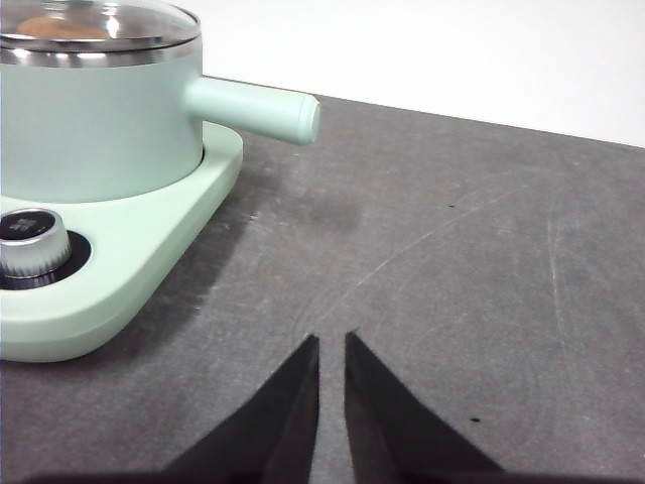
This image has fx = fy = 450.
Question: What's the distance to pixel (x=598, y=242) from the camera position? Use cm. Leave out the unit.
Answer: 42.8

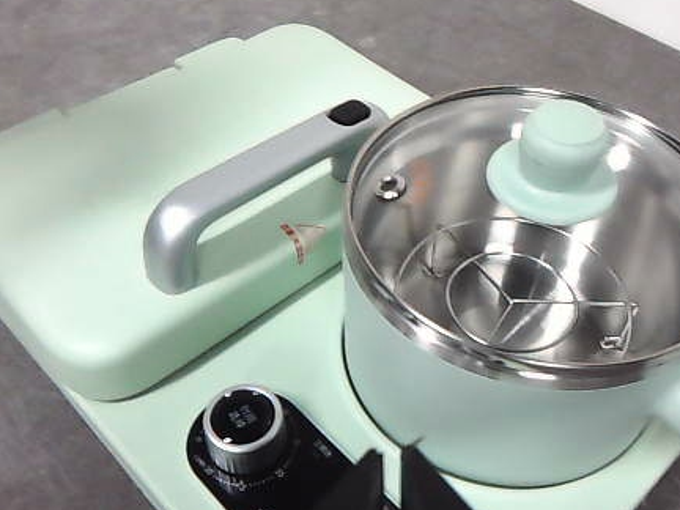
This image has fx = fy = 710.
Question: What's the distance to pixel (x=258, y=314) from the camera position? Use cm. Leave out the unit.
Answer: 35.4

